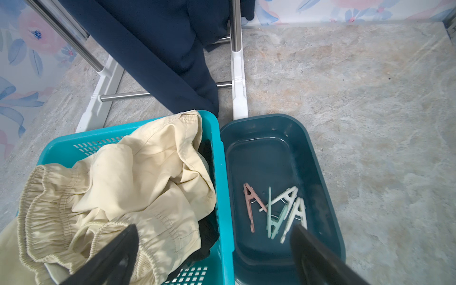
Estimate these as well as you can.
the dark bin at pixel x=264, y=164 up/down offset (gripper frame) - 97 mm down.
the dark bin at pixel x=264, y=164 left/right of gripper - Right.
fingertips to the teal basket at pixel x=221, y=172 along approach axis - 131 mm.
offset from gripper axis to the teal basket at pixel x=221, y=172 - 4 mm right and 55 mm down.
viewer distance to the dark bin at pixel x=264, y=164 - 331 mm.
